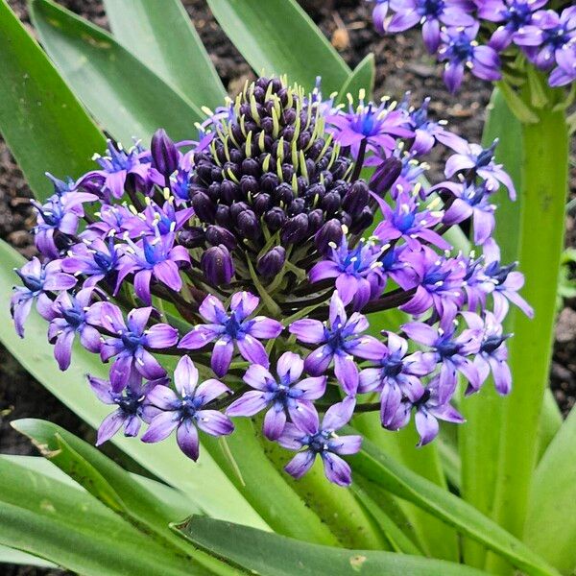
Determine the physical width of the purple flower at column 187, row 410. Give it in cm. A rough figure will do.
2 cm

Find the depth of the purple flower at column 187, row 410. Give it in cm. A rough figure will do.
33 cm

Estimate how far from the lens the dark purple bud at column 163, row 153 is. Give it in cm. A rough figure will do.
37 cm

